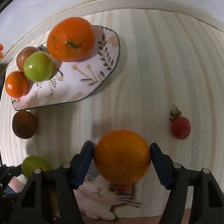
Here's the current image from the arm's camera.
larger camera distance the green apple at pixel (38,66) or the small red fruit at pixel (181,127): green apple
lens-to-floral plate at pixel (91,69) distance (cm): 16
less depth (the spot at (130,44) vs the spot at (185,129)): spot at (185,129)
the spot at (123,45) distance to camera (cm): 16
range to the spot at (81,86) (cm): 16
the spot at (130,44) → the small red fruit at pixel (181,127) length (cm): 16
